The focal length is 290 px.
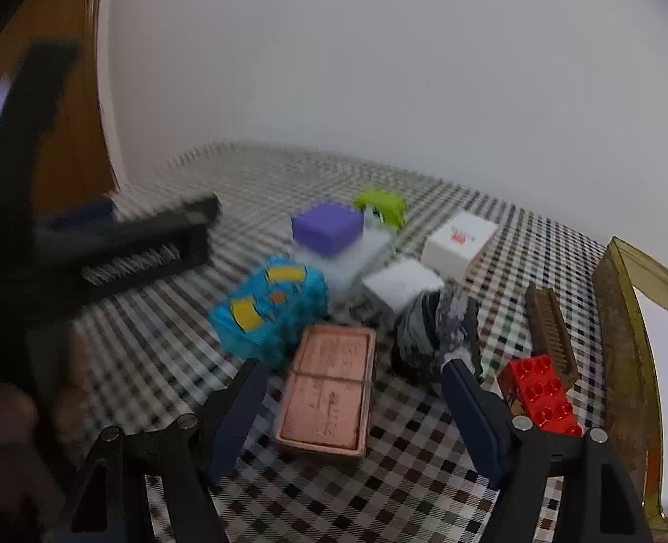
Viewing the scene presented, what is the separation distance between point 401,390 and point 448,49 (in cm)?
40.2

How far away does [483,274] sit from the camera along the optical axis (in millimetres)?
249

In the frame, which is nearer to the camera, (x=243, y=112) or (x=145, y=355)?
(x=145, y=355)

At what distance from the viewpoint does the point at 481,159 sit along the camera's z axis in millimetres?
352

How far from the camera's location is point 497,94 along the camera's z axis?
0.288m

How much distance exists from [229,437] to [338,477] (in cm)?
8.5

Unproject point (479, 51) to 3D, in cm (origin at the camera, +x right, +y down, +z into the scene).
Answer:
(17.9, -28.6, 26.5)

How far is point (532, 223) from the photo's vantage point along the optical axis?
332 millimetres

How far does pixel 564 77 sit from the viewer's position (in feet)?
0.709

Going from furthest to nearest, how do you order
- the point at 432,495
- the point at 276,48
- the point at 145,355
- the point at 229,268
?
the point at 276,48 → the point at 229,268 → the point at 145,355 → the point at 432,495

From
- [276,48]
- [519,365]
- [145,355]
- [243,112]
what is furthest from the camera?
[243,112]

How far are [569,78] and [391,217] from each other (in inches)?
11.96

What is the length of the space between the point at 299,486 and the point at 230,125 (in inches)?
25.75

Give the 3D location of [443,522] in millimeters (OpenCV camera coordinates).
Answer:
(52, 125, 99)

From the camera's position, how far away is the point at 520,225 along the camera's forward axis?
0.325m

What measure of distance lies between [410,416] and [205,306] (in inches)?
6.73

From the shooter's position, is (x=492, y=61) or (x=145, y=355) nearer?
(x=145, y=355)

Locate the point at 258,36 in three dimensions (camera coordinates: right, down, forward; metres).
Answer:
(-0.151, -0.438, 0.408)

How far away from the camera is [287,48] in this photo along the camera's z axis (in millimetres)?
402

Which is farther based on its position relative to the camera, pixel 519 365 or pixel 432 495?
pixel 519 365

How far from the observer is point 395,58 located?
334 millimetres

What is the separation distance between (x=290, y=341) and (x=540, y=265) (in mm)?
266

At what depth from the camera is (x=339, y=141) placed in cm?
46.2
